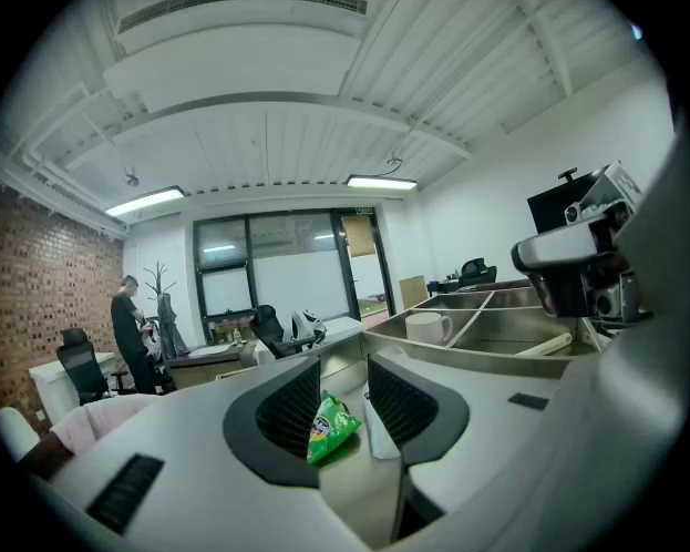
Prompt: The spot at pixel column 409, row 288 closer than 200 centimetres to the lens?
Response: No

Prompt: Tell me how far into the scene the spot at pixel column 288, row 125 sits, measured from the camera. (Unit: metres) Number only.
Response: 1.462

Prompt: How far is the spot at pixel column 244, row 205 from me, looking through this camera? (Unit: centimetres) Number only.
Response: 255.7

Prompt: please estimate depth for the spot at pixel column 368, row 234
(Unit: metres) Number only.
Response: 3.729

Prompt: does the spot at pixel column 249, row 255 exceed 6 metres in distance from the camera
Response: No

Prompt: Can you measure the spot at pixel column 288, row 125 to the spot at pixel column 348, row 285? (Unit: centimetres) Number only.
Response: 275.6

